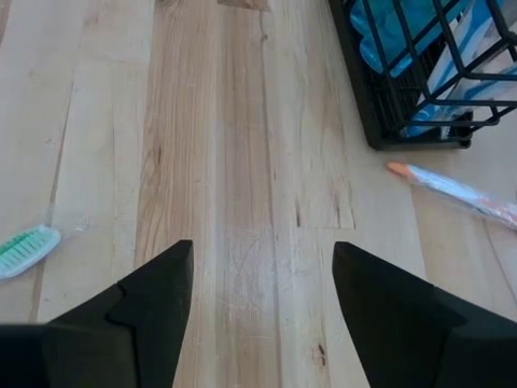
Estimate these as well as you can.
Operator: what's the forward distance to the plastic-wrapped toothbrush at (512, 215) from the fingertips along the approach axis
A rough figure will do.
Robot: 12 centimeters
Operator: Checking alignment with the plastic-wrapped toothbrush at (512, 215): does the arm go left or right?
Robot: right
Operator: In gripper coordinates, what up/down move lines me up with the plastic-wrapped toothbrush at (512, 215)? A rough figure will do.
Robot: down 4 centimeters
